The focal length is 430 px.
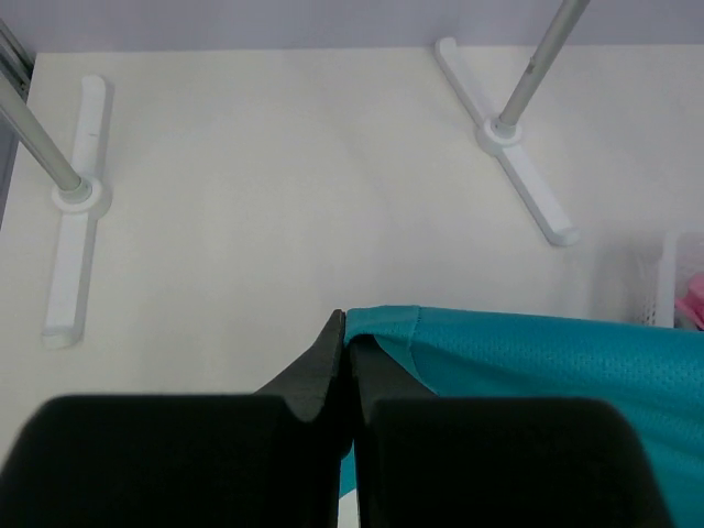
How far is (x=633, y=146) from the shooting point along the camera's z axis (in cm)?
64.4

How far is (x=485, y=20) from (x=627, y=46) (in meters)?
0.279

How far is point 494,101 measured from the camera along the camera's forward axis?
654 mm

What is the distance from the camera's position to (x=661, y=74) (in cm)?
70.9

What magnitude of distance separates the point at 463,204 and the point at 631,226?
23.9 cm

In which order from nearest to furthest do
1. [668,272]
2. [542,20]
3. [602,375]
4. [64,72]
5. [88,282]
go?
[602,375] → [668,272] → [88,282] → [64,72] → [542,20]

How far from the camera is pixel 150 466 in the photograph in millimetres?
30

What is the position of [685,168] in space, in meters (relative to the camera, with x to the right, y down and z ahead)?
(0.498, -0.149, 0.636)

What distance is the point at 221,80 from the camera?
627 millimetres

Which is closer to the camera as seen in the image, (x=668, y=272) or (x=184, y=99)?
(x=668, y=272)

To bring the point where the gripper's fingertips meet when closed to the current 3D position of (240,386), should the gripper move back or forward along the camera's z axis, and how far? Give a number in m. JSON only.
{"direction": "forward", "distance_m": 0.318}

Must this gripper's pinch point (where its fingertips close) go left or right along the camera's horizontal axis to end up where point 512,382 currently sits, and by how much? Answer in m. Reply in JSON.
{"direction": "right", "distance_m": 0.044}

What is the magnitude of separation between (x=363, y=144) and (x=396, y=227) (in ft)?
0.444

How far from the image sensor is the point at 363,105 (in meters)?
0.631

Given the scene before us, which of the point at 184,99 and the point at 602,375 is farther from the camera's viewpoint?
the point at 184,99

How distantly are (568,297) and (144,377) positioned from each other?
1.676 feet

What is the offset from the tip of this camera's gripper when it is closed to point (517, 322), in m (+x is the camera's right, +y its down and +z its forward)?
(0.046, -0.004, -0.033)

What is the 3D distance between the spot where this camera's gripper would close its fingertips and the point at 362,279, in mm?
377

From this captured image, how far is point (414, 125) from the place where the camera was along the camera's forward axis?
2.044 ft

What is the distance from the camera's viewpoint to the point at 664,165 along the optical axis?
0.635 m

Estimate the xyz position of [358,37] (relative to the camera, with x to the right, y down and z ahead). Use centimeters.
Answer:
(0.7, -35.4, 65.5)

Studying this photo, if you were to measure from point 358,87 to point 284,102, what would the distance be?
11.4cm

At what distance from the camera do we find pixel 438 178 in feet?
1.942

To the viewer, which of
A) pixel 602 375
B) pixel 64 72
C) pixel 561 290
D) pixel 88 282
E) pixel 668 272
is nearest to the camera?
pixel 602 375

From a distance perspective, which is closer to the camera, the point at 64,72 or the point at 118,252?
the point at 118,252

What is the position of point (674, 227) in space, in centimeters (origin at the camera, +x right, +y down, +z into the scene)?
(45.0, -5.7, 59.4)

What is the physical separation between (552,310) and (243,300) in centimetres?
37.8
